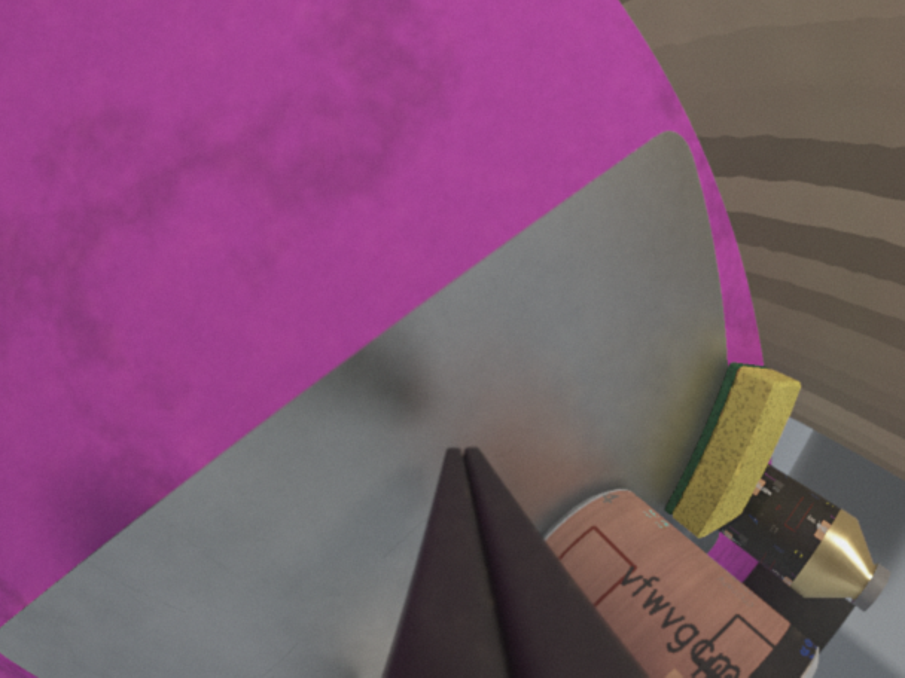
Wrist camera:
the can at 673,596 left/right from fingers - Right by 0.072 m.
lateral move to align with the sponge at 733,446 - Right by 0.147 m.
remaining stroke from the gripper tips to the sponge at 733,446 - 0.046 m.
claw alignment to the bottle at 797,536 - Right by 0.219 m, then down by 0.106 m.
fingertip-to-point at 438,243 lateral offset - Left by 0.005 m.
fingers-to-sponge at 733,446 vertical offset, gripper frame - Down by 0.043 m.
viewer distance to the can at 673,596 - 0.091 m.
